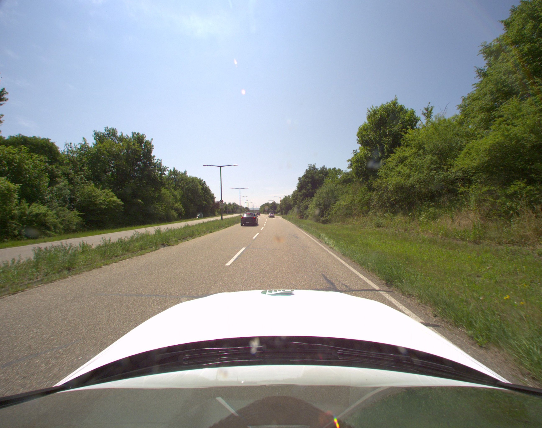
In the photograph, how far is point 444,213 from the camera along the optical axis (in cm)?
1123

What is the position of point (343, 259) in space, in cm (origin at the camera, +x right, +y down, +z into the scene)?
(219, 149, 648)

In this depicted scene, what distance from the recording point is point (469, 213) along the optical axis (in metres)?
10.1

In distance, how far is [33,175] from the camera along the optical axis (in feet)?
57.9

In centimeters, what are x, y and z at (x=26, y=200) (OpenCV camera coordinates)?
(-2068, -105, 1690)

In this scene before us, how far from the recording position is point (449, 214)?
1074cm

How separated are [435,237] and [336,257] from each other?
21.9 feet

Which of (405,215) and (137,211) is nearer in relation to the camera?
(405,215)

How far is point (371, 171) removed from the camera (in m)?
20.7

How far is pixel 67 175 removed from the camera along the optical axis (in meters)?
23.6

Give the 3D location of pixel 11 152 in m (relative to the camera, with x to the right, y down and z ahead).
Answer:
(-24.57, -5.53, 18.92)

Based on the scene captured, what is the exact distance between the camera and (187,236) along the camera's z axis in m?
12.1

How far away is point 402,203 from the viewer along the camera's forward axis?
14251 mm

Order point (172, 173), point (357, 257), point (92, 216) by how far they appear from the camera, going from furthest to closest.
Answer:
point (172, 173)
point (92, 216)
point (357, 257)

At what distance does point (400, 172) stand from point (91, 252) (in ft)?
58.3

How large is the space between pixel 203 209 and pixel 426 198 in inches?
2675

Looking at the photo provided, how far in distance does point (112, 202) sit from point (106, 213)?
4.55 ft

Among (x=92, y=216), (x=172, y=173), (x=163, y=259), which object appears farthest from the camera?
(x=172, y=173)

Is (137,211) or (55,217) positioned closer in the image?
(55,217)

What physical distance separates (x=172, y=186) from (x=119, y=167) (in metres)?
20.8

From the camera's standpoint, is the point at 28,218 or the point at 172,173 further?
the point at 172,173

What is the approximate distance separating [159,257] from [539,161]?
15.9 m

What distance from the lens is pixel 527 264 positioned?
5830mm
